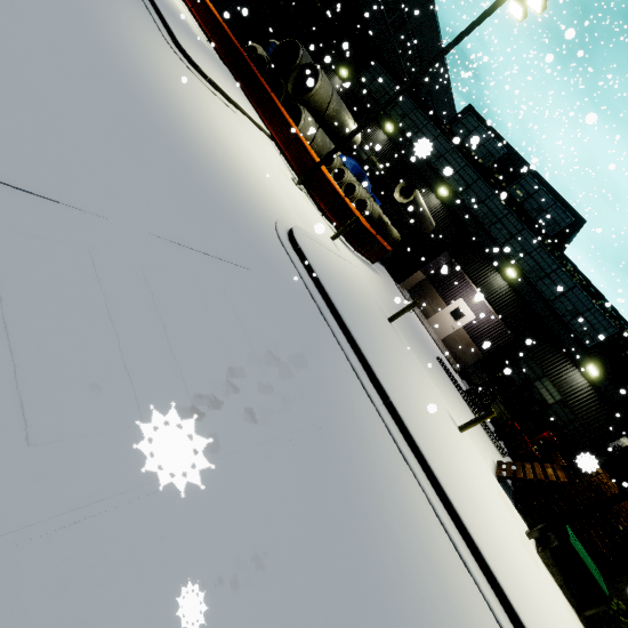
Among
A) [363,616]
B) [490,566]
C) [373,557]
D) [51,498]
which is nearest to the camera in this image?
[51,498]

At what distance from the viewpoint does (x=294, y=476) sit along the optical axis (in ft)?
13.7

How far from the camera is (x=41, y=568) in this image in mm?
2045

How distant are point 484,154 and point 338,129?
1024 centimetres

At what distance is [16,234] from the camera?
3139 millimetres

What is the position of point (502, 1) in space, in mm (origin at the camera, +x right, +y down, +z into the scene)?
(6359, -10506, 11891)

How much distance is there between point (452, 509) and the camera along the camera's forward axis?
6.94m

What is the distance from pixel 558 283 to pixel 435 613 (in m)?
18.2

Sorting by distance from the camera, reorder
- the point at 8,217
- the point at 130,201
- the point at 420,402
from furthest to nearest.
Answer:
1. the point at 420,402
2. the point at 130,201
3. the point at 8,217

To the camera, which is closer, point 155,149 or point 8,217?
point 8,217

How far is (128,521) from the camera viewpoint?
8.29 feet

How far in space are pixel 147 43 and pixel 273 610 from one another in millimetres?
12884

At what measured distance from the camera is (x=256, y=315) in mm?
5706

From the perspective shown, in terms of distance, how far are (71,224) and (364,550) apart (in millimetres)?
4877

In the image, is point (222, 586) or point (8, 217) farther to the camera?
point (8, 217)

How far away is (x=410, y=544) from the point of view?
5341 mm

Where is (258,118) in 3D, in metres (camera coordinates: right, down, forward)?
(-2.51, -8.97, 16.50)

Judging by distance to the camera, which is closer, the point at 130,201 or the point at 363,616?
the point at 363,616

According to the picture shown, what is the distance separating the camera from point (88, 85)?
5774 mm

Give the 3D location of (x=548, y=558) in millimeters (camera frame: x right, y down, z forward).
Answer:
(6218, 6460, 9737)

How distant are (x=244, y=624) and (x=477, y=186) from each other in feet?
74.1

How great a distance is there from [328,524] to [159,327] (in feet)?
9.37

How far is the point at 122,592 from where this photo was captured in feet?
7.44
